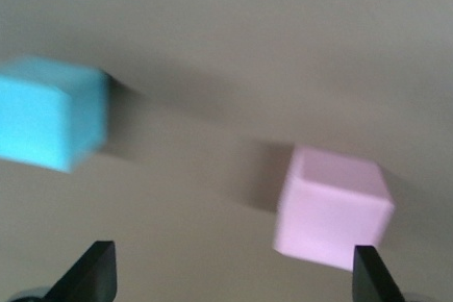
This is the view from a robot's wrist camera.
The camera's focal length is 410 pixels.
Which horizontal direction in the camera image points from the small matte light blue cube at (41, 107) toward the pink block at (336, 205): right or left? Right.
If the camera image were accidentally flipped horizontally once, which side of the gripper would the pink block at (336, 205) be on, left or right? Left.
If the image is revealed gradually from the bottom up, which of the small matte light blue cube at (41, 107) or the pink block at (336, 205) appears first? The pink block.
